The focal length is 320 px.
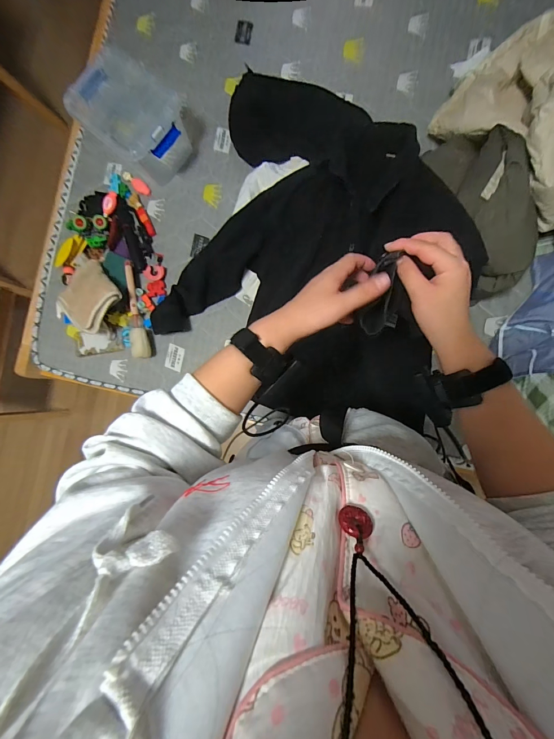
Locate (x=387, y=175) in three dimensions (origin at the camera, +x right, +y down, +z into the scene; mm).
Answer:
(219, -385, 632)

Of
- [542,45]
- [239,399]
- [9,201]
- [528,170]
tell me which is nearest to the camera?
[239,399]

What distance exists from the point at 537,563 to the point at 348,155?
28.42 inches

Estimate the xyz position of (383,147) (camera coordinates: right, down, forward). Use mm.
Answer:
(206, -431, 617)

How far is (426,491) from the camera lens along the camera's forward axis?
0.655 feet

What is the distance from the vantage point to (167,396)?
30.4 centimetres

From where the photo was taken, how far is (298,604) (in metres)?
0.144

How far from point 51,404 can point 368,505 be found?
5.202ft

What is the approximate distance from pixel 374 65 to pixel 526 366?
0.859 metres

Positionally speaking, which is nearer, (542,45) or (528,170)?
(528,170)

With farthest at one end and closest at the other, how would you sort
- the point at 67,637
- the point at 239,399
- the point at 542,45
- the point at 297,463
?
the point at 542,45 → the point at 239,399 → the point at 297,463 → the point at 67,637

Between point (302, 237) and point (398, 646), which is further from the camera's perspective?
point (302, 237)

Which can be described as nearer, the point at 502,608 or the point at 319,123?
the point at 502,608

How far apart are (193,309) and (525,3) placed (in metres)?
1.111

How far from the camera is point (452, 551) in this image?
0.166 meters

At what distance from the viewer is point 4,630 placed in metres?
0.127

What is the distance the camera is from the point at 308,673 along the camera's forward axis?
0.122 meters

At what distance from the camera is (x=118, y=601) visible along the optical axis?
0.135 metres

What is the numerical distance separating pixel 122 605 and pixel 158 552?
0.078 ft

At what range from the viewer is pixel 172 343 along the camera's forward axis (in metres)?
0.886

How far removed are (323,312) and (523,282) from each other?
710mm

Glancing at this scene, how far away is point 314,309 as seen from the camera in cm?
32.7

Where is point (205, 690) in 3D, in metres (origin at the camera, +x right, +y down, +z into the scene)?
(-0.026, 0.116, 0.115)
